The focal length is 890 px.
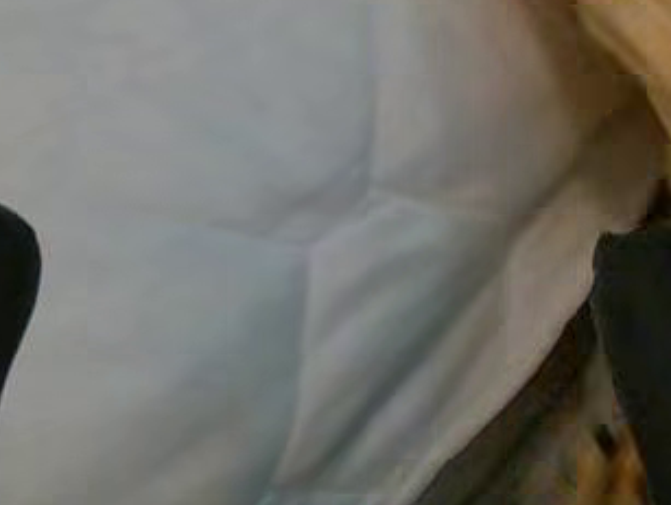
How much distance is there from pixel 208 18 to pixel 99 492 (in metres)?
0.18

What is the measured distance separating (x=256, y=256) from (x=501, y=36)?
0.14 meters

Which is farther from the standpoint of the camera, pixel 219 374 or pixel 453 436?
pixel 453 436

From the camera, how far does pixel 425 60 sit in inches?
13.89

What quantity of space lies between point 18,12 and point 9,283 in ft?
0.96

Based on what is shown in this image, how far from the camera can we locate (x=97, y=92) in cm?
33.0

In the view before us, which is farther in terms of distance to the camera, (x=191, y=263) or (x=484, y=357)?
(x=484, y=357)

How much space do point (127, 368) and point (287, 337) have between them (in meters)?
0.06

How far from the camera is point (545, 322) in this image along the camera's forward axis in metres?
0.38

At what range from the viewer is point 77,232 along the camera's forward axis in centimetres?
30.3

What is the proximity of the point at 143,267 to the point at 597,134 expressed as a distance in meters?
0.19

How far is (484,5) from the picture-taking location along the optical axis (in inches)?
14.31

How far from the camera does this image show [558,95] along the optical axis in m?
0.36

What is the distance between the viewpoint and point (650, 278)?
0.10 metres

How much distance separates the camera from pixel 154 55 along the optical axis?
340mm

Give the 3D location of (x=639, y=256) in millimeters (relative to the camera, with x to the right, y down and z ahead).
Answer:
(32, 0, 100)

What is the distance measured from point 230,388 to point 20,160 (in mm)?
111

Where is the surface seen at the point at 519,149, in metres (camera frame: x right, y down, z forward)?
(0.072, -0.041, 0.362)

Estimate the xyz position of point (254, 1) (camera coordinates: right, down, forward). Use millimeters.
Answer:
(-33, -101, 354)

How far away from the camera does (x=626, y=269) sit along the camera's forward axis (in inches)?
3.99
